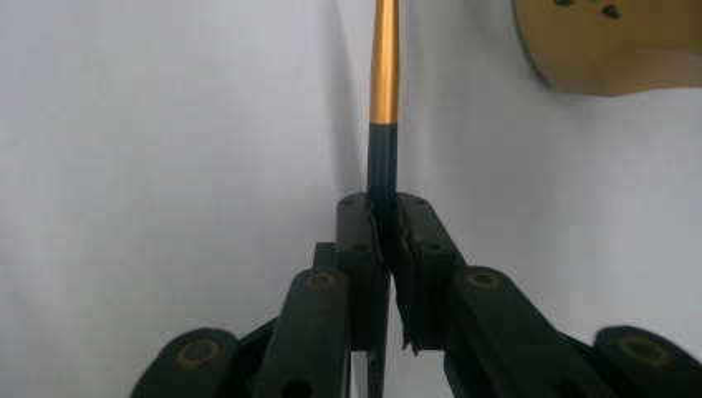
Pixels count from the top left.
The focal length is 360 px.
Please compute the straight-line distance between the thin pen located at (383,100) and the point at (681,261). [inches] Number only. -> 5.2
Is the camera more than 7.3 in away from the thin pen located at (383,100)? -> Nope.
How far back from the lens is the point at (681,261)? [inches] Number only. -> 5.3
Depth order question: does the point at (480,276) come after the point at (487,241) going away from the camera? -> Nope.
i need the depth for the point at (595,20)
[inches] Number only. -> 3.2
Camera distance of the point at (320,141)? [inches] Number only. -> 4.7
From the camera, how far is the point at (495,196)? [inches] Number only. -> 5.0
